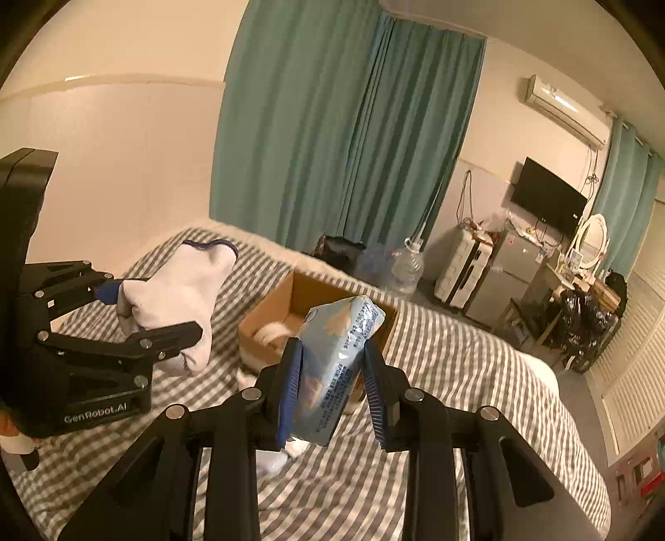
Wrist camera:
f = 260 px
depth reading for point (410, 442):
0.06 m.
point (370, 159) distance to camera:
1.94 m.
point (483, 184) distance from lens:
1.62 m.
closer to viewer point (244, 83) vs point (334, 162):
Point (244, 83).
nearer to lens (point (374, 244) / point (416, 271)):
Point (416, 271).
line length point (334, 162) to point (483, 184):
1.16 m.
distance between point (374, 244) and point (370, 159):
0.74 m.
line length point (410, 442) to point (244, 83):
1.10 m.
